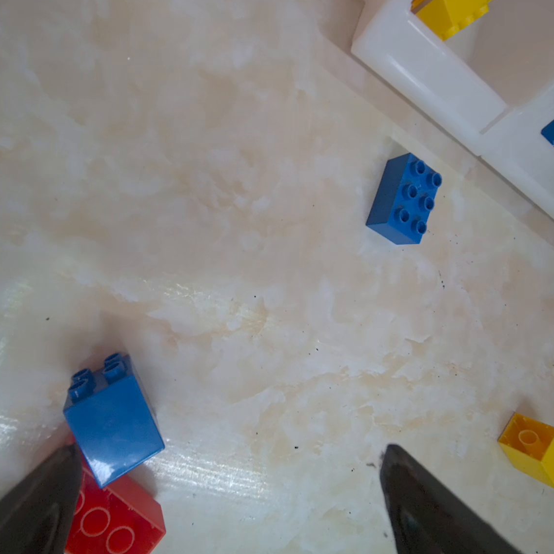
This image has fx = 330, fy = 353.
Query: Which vertical edge of the picture, left or right, is furthest from the small blue lego @ (108, 412)?
Result: right
Query: If the picture were rotated 270 degrees clockwise, would the small blue lego @ (108, 412) appear above or below the yellow brick @ (537, 448)?
Result: below
Query: If the camera's near clipping plane were pushed steadily outward, which of the yellow brick @ (537, 448) or the small blue lego @ (108, 412) would get clipped first?
Result: the small blue lego
Query: If they were matching objects, which would take up more pixels in this wrist-camera shot, the small blue lego @ (108, 412) or the yellow brick @ (537, 448)?
Result: the small blue lego
